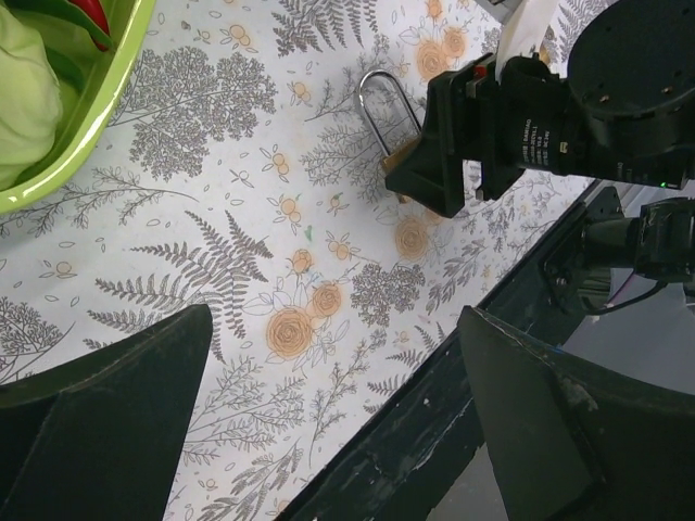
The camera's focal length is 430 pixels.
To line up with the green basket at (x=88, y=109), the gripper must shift left.
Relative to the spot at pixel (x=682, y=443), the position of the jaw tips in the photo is higher.
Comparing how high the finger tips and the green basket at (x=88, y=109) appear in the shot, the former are lower.
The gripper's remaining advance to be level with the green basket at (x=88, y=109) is 9.9 cm.
